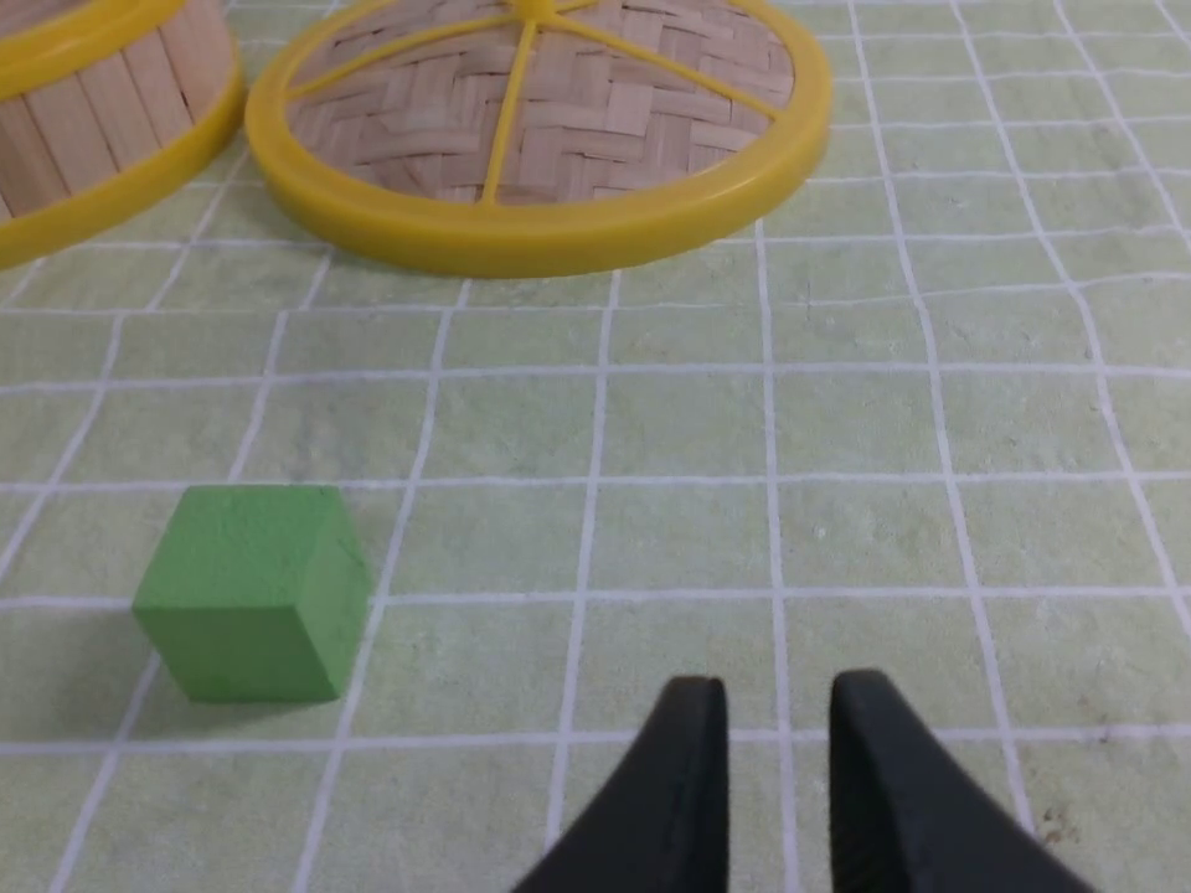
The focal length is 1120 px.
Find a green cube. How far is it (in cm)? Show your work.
Pixel: (251, 599)
Edge pixels: (137, 594), (367, 594)
Span in pixels = 367 - 137 = 230 px
Real span ≈ 4.9 cm
Distance = focal length * real span / span in pixels = 1120 * 4.9 / 230 = 23.9 cm
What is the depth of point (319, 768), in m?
0.24
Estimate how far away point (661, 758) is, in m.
0.10
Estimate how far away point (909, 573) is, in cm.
27.8
